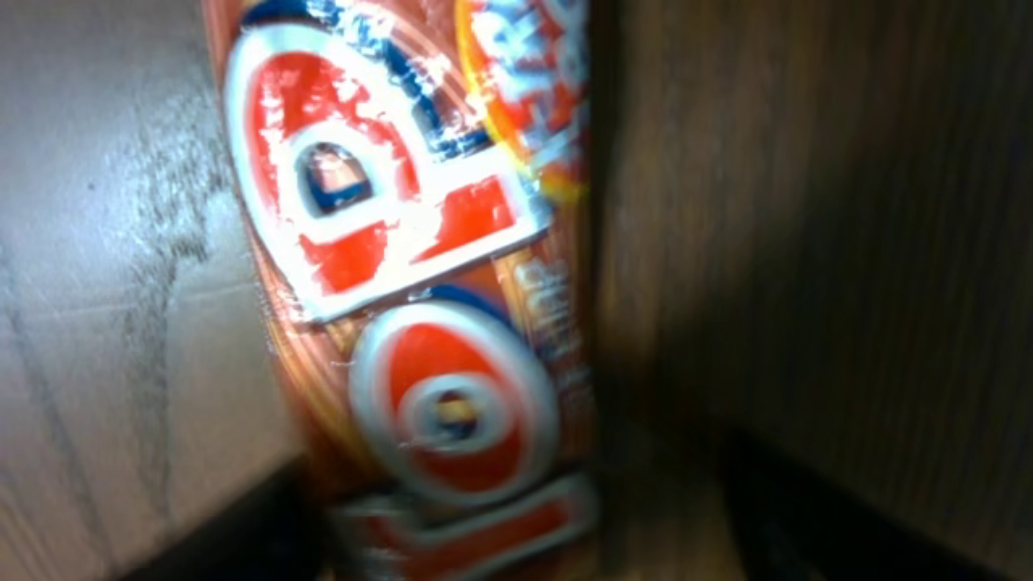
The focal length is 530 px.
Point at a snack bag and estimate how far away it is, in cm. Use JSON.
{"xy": [407, 107], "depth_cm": 5.6}
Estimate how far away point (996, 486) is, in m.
0.100
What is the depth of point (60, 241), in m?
0.081
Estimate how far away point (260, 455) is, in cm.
9.6
